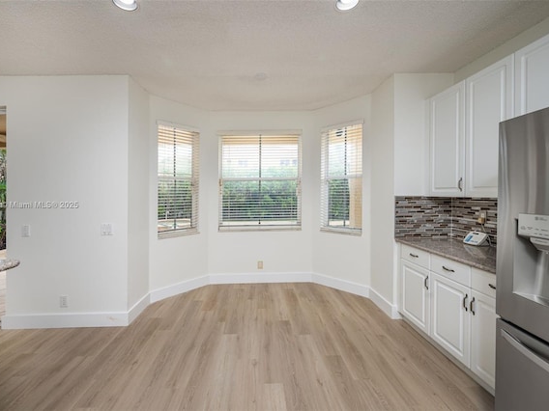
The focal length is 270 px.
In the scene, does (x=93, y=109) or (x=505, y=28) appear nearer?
(x=505, y=28)

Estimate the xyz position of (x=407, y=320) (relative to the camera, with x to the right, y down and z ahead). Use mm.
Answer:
(1374, 1199, 2864)

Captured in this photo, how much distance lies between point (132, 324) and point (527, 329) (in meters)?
3.20

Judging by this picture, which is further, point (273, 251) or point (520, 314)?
point (273, 251)

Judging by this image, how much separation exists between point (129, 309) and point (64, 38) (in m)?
2.63

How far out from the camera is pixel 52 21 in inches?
77.3

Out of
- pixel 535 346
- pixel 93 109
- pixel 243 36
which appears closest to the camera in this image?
pixel 535 346

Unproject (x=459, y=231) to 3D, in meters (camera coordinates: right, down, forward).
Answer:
(1.98, 0.27, 2.98)

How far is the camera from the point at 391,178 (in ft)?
10.1

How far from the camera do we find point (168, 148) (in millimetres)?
3629

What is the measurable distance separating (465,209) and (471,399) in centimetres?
178

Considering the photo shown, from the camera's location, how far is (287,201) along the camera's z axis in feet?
13.9

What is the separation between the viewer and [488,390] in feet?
6.29

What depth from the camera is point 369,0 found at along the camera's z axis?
6.05ft

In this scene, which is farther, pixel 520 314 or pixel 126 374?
pixel 126 374

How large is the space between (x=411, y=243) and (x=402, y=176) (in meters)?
0.76

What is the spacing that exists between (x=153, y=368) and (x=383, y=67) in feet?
11.5

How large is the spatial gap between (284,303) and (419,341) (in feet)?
4.84

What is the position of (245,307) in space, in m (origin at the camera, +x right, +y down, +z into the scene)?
(-0.36, 1.24, 3.28)

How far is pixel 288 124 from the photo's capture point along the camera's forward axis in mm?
4164

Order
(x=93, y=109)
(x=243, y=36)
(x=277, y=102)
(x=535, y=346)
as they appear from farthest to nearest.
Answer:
(x=277, y=102) → (x=93, y=109) → (x=243, y=36) → (x=535, y=346)

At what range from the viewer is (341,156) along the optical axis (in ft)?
12.8

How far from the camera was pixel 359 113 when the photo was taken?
365 centimetres
